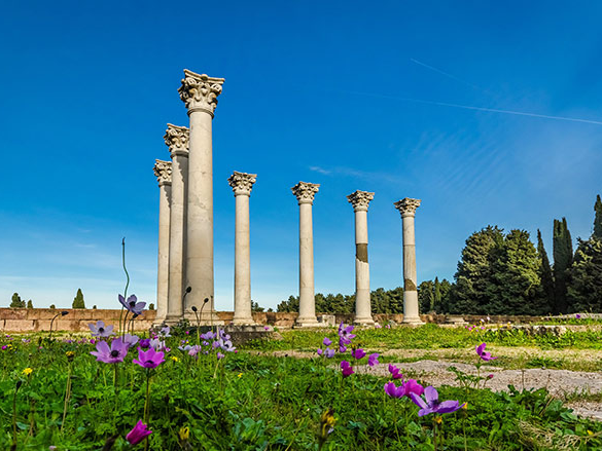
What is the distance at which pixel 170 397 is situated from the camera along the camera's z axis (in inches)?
149

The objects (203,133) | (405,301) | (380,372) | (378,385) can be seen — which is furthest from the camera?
(405,301)

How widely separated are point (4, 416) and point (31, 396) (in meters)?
0.25

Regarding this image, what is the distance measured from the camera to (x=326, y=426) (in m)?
1.55

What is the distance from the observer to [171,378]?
5.07 m

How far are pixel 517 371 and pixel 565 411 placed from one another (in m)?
5.86

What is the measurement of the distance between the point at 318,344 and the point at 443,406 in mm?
15728

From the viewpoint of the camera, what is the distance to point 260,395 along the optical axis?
16.9ft

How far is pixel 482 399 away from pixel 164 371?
11.9 ft

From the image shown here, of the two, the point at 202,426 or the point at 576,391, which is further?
the point at 576,391

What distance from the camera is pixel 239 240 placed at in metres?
27.3

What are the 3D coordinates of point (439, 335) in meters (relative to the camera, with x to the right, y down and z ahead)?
(6.86, 5.44, 22.82)

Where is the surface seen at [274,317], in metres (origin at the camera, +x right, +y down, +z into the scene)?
(-1.97, 6.80, 33.90)

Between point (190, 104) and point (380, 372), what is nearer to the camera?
point (380, 372)

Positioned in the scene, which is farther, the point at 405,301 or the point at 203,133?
the point at 405,301

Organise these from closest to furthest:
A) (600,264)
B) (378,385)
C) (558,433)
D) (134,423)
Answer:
(134,423), (558,433), (378,385), (600,264)

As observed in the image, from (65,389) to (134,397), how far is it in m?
0.92

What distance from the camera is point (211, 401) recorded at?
13.0 ft

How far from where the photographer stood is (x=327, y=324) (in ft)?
101

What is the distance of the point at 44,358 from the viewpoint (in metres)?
8.15

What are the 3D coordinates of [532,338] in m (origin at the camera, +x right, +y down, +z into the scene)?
(9.19, 4.50, 18.36)

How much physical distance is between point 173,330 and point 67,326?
16.8 m

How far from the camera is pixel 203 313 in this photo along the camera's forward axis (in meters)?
16.2
